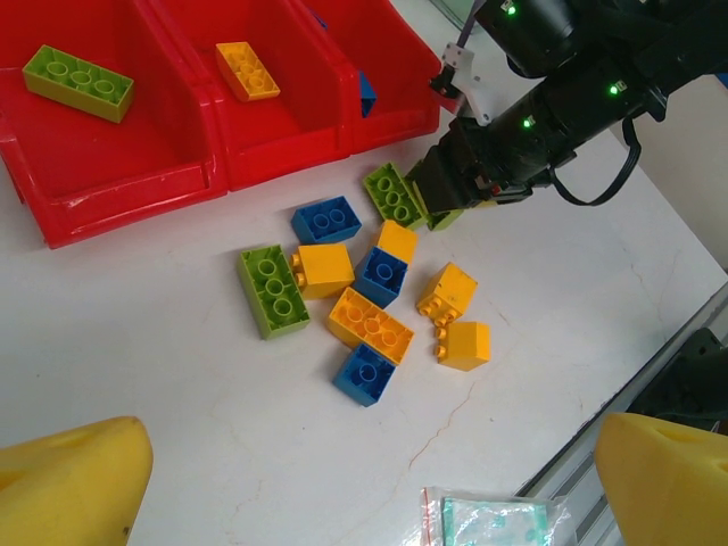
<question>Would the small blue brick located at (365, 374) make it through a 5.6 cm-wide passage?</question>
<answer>Yep</answer>
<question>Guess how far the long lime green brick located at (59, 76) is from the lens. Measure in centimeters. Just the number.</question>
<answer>32.3</answer>
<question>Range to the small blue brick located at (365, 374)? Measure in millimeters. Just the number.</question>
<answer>324</answer>
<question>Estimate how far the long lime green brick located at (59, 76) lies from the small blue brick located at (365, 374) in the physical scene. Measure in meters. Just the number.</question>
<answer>0.311</answer>
